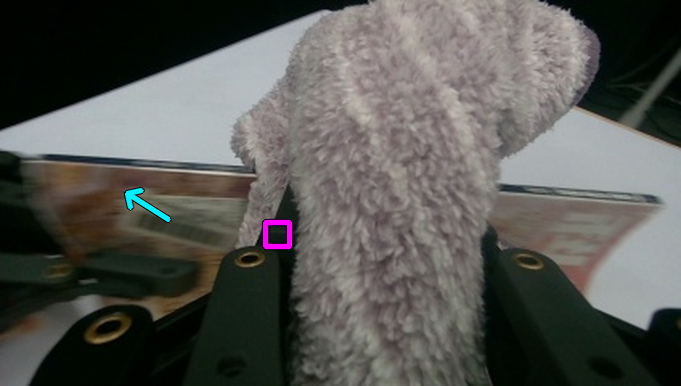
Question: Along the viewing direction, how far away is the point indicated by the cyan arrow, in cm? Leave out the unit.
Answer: 12.1

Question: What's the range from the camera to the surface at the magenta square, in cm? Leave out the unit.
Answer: 7.9

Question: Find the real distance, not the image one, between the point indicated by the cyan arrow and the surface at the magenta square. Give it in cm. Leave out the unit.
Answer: 7.3

